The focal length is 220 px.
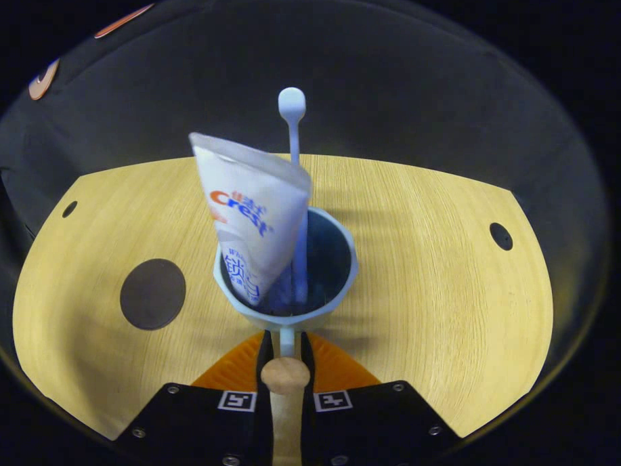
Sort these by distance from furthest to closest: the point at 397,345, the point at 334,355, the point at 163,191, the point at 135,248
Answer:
the point at 163,191, the point at 135,248, the point at 397,345, the point at 334,355

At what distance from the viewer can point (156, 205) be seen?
0.262 meters

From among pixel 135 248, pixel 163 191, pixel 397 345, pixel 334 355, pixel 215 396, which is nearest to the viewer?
pixel 215 396

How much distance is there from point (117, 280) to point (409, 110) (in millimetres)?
449

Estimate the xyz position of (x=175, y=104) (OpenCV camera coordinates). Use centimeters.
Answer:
(-19.0, -22.3, 22.2)

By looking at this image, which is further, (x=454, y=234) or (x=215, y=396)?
(x=454, y=234)

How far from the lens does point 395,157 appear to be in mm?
301

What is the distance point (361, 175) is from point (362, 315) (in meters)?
0.210

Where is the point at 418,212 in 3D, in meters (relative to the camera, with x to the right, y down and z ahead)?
(0.141, -0.031, 0.256)

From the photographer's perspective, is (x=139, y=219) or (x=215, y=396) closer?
(x=215, y=396)

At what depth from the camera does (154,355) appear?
14.0cm

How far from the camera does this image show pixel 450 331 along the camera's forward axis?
165 mm

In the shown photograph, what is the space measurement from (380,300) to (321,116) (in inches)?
10.20

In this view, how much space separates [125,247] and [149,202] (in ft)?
0.299

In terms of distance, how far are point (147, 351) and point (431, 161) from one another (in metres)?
0.469

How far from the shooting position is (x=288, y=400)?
0.420ft

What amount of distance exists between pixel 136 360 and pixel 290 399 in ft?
0.538

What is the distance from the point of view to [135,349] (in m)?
0.139

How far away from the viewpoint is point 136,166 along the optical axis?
1.090 ft

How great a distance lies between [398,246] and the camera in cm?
22.5

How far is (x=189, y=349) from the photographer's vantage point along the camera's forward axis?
0.152 meters

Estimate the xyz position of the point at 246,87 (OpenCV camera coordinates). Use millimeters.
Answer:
(-72, -214, 211)

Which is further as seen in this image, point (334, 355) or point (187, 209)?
point (187, 209)
